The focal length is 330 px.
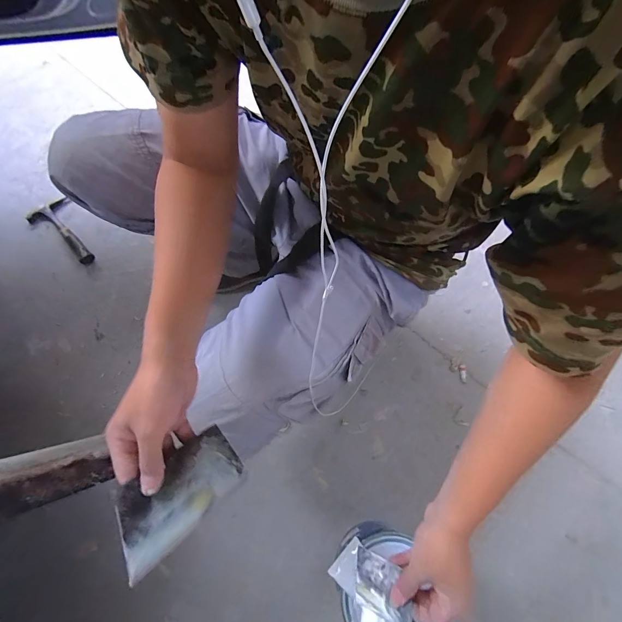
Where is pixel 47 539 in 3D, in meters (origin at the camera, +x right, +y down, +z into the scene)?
(-0.408, 0.353, 0.505)

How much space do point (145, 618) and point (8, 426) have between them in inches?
17.03

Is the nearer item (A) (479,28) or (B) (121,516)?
(A) (479,28)

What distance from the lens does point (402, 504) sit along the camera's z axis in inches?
23.97

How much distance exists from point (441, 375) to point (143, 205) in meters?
0.668

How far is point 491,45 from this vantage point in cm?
15.2

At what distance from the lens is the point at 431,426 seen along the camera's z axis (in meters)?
0.678

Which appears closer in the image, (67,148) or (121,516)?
(121,516)

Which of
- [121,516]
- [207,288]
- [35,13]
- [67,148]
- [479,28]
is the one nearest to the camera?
[479,28]

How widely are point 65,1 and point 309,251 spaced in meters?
0.797

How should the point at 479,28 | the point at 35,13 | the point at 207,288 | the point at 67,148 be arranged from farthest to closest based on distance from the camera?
the point at 35,13 > the point at 67,148 > the point at 207,288 > the point at 479,28

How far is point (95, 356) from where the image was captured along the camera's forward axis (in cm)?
74.5

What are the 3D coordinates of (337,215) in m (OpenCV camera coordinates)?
(0.034, -0.121, 0.415)

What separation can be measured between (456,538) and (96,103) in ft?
5.177

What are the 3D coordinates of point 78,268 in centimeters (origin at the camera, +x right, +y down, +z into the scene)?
(-61.4, -11.2, 86.1)

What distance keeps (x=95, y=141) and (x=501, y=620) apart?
37.87 inches

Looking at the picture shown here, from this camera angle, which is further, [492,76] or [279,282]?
[279,282]

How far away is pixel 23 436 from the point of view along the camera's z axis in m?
0.608

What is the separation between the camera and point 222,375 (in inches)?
17.20

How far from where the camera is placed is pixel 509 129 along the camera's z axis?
169mm

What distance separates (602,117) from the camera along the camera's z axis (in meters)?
0.143

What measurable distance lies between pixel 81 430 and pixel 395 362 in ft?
2.178

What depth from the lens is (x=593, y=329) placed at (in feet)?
0.693
